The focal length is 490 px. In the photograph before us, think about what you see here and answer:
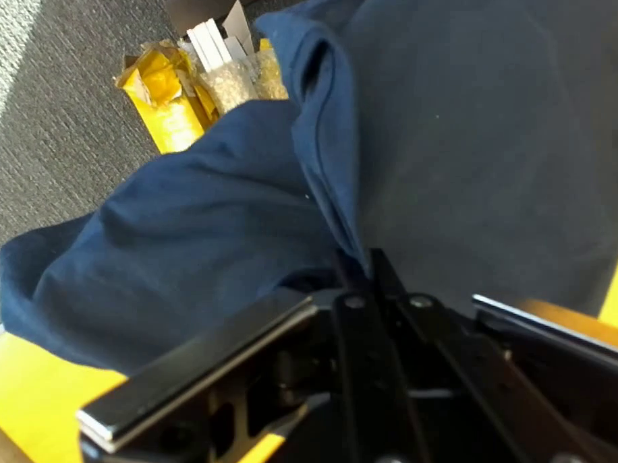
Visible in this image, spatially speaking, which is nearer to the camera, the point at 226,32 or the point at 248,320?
the point at 248,320

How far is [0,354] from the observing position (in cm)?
29.5

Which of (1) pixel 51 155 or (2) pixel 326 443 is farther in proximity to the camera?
(1) pixel 51 155

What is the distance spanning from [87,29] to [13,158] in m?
0.305

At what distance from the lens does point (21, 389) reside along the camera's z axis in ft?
0.992

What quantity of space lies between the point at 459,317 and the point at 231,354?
0.061 meters

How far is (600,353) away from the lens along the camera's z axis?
10.8cm

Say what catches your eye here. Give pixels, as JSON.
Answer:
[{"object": "dark blue cloth", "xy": [197, 239]}]

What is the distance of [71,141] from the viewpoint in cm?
99.4

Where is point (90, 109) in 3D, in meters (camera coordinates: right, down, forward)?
(-0.446, -0.250, 0.984)

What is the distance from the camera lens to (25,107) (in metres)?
0.974

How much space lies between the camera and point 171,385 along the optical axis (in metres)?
0.094

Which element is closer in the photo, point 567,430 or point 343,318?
point 567,430

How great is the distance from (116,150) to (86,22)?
25.5 centimetres

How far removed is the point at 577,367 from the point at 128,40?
1038 mm

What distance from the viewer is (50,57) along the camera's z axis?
3.148 feet

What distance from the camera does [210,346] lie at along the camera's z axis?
0.107 metres

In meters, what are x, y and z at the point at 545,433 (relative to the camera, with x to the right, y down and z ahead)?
(0.036, 0.031, 0.078)
